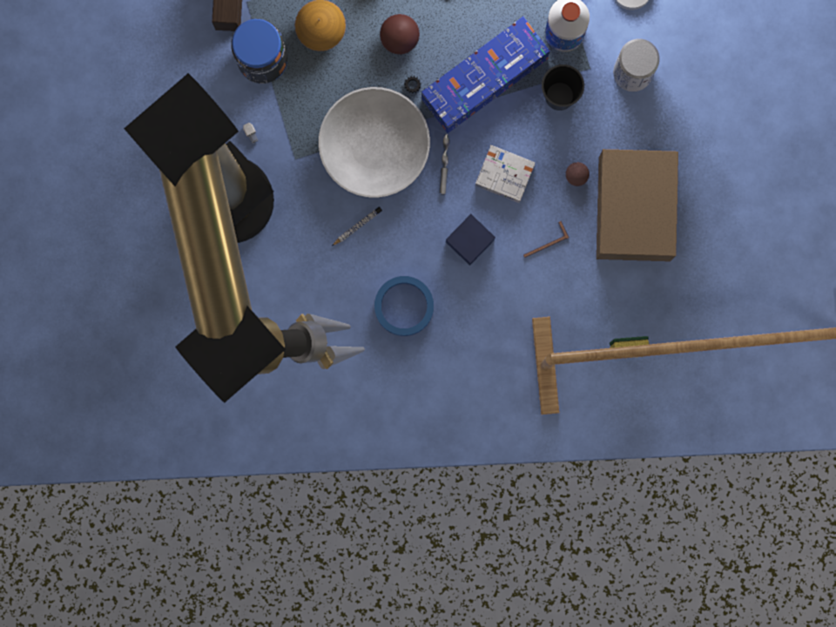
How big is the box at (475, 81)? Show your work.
Physical size ≈ 21.4 cm
Endpoints: (433, 113), (537, 36)
Size in the image = √((537 − 433)² + (113 − 36)²) = 129 px
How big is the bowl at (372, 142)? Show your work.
Physical size ≈ 18.3 cm
Endpoints: (335, 181), (413, 102)
Size in the image = √((413 − 335)² + (181 − 102)²) = 111 px
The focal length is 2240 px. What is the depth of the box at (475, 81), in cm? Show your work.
Distance from the camera = focal length × physical size ÷ size in the image = 2240 × 21.4 ÷ 129 = 371.6 cm
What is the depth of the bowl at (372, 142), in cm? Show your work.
Distance from the camera = focal length × physical size ÷ size in the image = 2240 × 18.3 ÷ 111 = 369.3 cm
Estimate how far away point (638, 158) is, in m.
3.641
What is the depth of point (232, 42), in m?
3.626
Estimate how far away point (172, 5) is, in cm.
375.5
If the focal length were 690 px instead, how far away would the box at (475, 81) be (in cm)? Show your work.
Distance from the camera = focal length × physical size ÷ size in the image = 690 × 21.4 ÷ 129 = 114.5 cm
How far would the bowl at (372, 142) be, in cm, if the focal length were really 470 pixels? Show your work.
Distance from the camera = focal length × physical size ÷ size in the image = 470 × 18.3 ÷ 111 = 77.5 cm
